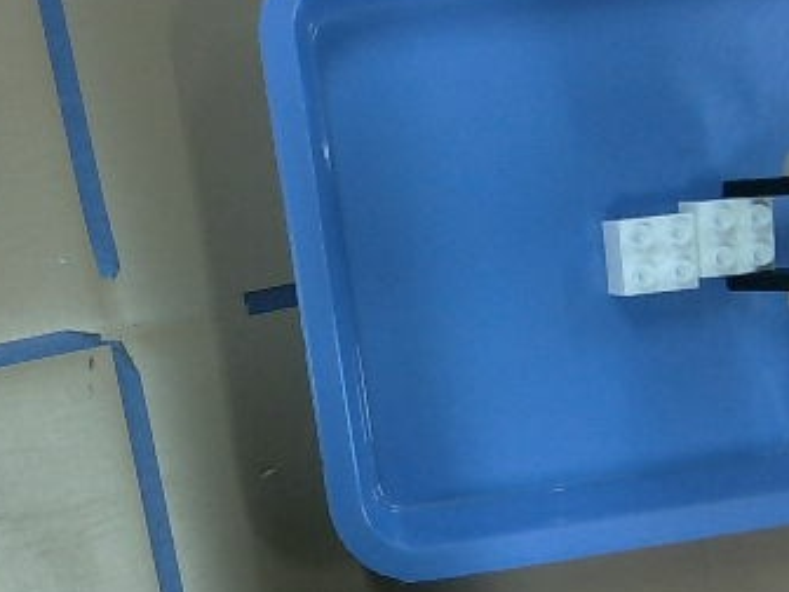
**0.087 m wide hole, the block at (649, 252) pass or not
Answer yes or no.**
yes

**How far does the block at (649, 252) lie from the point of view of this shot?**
about 45.6 cm

